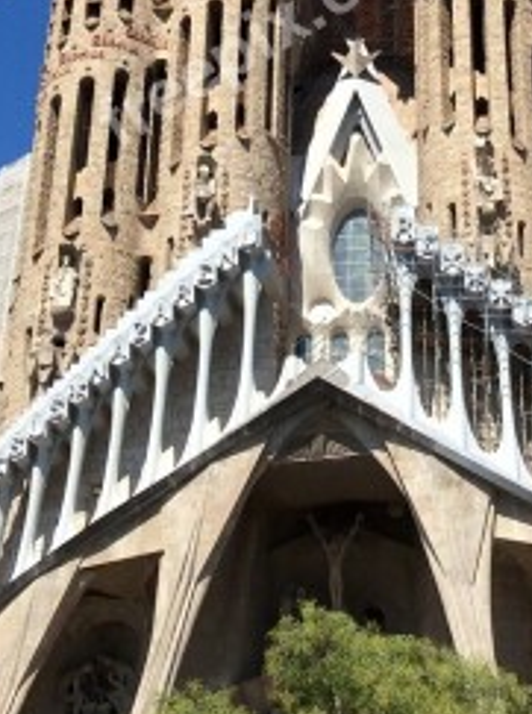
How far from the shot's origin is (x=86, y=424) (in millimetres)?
31946

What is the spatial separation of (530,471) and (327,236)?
8.79m

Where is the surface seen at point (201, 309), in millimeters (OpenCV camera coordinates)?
(-1228, -905, 31034)

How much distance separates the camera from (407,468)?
28.0 metres

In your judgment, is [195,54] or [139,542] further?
[195,54]

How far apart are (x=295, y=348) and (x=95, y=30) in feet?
30.8

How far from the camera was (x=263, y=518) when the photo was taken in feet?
102

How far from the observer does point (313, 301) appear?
115 feet

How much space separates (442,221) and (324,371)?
6.86 metres

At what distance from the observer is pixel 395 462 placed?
2816 cm

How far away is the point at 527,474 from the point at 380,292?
690 centimetres

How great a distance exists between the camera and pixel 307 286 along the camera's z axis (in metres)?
35.3

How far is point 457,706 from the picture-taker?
56.5 feet

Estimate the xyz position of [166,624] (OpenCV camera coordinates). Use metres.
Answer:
(-1.66, 4.44, 28.12)

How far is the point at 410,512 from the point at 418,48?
39.7ft

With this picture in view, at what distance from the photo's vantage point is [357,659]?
18.8 meters

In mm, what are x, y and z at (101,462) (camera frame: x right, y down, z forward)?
(-3216, 2036, 32491)

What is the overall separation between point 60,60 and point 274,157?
6109mm

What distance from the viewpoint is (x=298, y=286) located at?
1397 inches

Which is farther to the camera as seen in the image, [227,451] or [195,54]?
[195,54]

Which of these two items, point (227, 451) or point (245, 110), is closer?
point (227, 451)
